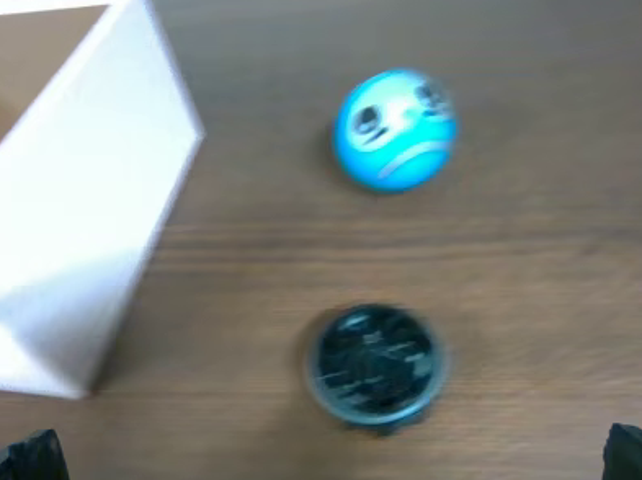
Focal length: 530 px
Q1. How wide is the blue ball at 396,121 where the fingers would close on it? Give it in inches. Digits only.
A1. 2.4

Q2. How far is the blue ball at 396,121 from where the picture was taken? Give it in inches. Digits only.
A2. 9.9

